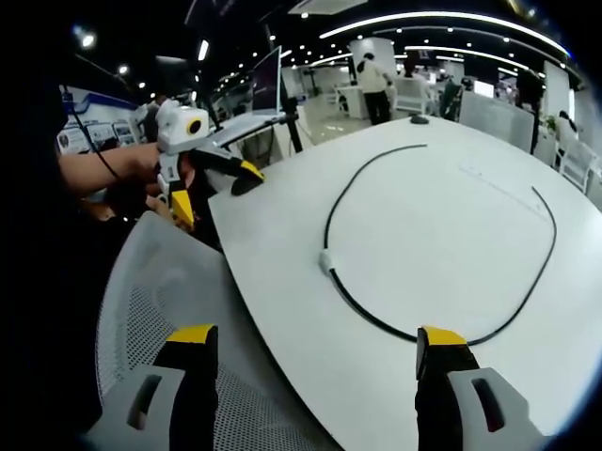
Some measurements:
1. What's the range from the camera to the point at (x=164, y=286)? I need it in inches.
About 8.0 inches
2. Which is nearest the camera out of the point at (x=324, y=78) and the point at (x=350, y=332)?
The point at (x=350, y=332)
3. Identify the one closer to the camera: the point at (x=470, y=187) or the point at (x=214, y=297).
The point at (x=214, y=297)
4. Find the real distance, not the image one, between the point at (x=237, y=275) and the point at (x=350, y=332). I need it in inches.
About 7.7 inches
5. At what distance from the camera does the point at (x=263, y=258) appear? I need it in inches.
About 12.6 inches
6. How far back from the lens is the point at (x=237, y=275)? I need it in inches.
About 11.9 inches
